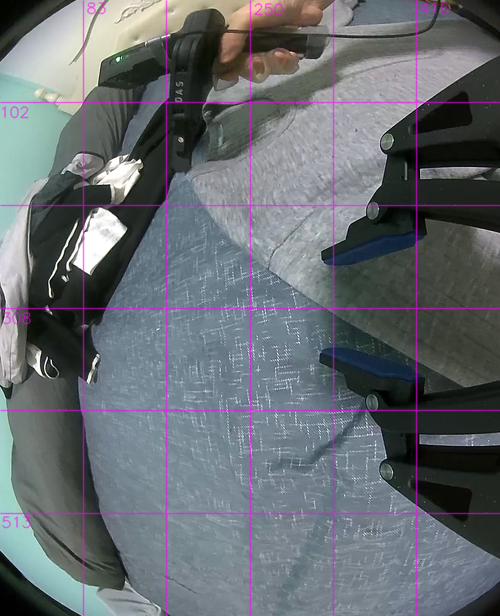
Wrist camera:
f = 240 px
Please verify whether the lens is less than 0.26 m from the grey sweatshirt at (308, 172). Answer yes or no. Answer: Yes
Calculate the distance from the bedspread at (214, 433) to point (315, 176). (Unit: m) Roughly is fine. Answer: About 0.23 m
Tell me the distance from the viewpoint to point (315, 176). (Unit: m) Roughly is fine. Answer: About 0.17 m
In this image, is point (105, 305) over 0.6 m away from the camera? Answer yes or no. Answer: No
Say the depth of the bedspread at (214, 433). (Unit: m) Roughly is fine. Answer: About 0.19 m
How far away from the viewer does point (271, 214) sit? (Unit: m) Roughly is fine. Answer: About 0.18 m
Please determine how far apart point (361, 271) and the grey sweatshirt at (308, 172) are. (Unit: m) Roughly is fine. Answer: About 0.11 m
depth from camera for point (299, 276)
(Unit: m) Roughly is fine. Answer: About 0.14 m
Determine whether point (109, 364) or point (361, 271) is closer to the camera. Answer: Point (361, 271)
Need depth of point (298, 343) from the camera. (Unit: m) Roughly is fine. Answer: About 0.16 m
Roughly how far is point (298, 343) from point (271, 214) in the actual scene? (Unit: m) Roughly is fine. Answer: About 0.10 m
